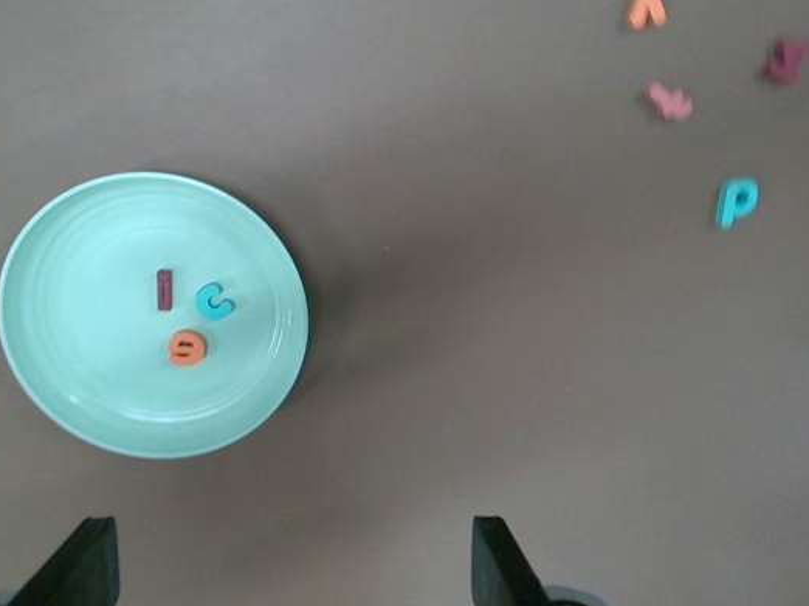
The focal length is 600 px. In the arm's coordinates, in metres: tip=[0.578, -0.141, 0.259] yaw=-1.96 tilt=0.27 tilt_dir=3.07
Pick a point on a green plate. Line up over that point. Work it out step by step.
Green plate: pixel (87, 327)
Going straight down, the gripper lands at: (286, 274)
Gap right in the image ≈ -0.136 m
Gap up in the image ≈ -0.036 m
Image right, in the arm's axes = (cos(yaw), sin(yaw)) = (cos(-1.96), sin(-1.96)) = (-0.379, -0.925)
Image up, in the arm's axes = (-sin(yaw), cos(yaw)) = (0.925, -0.379)
Move = gap right · image right + gap up · image up = -0.136 · (-0.379, -0.925) + (-0.036) · (0.925, -0.379) = (0.018, 0.139) m
Target = tip + move = (0.578, -0.141) + (0.018, 0.139) = (0.596, -0.002) m
Length of the move = √(0.018² + 0.139²) = 0.140 m
Lined up already (within 0.02 m)? 0.140 ≥ 0.02, so no
